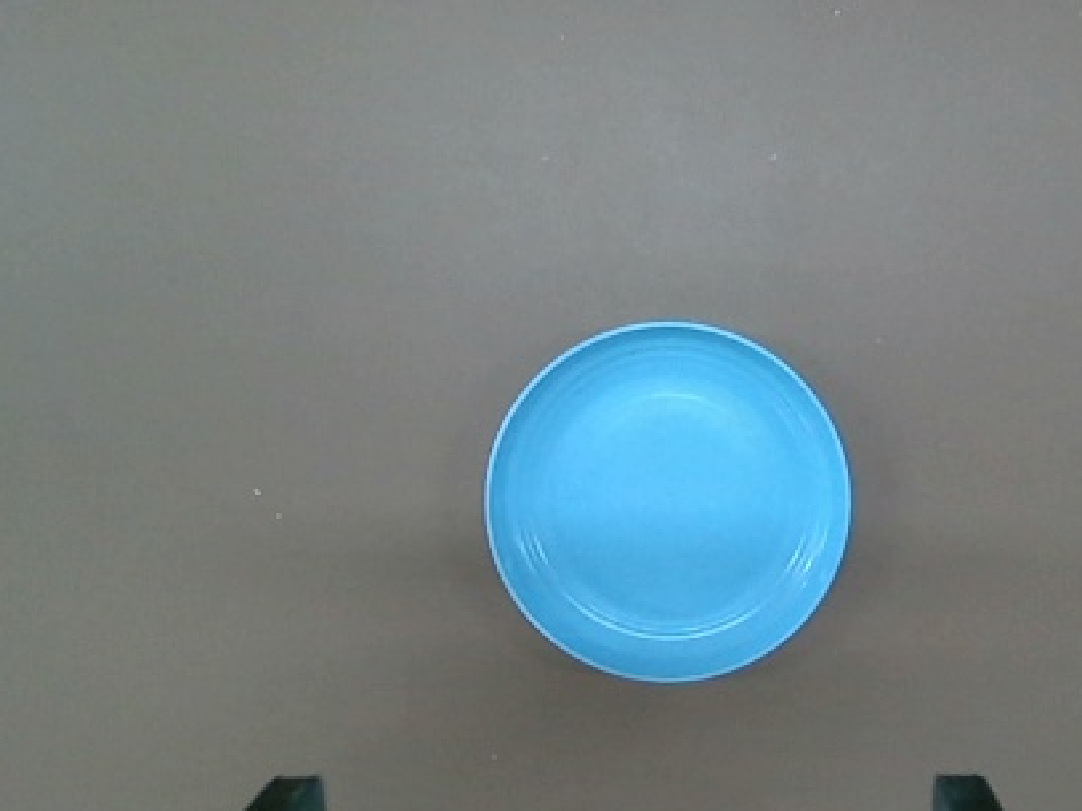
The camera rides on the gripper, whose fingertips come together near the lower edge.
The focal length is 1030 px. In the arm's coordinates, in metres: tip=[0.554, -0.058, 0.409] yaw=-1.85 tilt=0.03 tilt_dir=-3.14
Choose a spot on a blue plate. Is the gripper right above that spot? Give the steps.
Blue plate: at (668, 466)
Spot straight below the gripper: (672, 436)
Error right in the picture ≈ -0.003 m
Error up in the picture ≈ -0.016 m
Picture right, in the arm's axes = (cos(yaw), sin(yaw)) = (cos(-1.85), sin(-1.85)) = (-0.276, -0.961)
Picture up, in the arm's axes = (-sin(yaw), cos(yaw)) = (0.961, -0.276)
Move = error right × picture right + error up × picture up = -0.003 × (-0.276, -0.961) + (-0.016) × (0.961, -0.276) = (-0.015, 0.007) m
Goal = tip + move = (0.554, -0.058) + (-0.015, 0.007) = (0.539, -0.051) m
Length of the move = √((-0.015)² + 0.007²) = 0.017 m
Lined up (within 0.02 m)? 0.017 < 0.02, so yes
